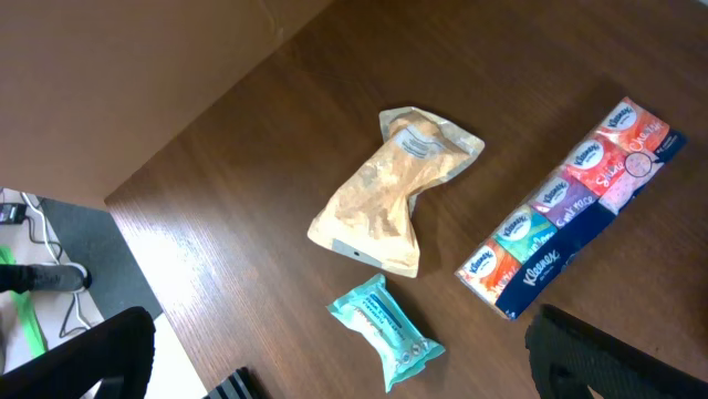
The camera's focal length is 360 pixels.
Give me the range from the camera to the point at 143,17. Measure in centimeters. Its depth is about 40.9 cm.
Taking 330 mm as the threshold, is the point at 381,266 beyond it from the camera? Yes.
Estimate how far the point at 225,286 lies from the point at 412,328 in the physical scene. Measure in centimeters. Roughly 26.2 cm in a straight line.
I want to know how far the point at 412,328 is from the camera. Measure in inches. About 15.8 in.
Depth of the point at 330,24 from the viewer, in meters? 0.562 m, roughly.
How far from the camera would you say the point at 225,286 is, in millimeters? I'd say 495 mm.
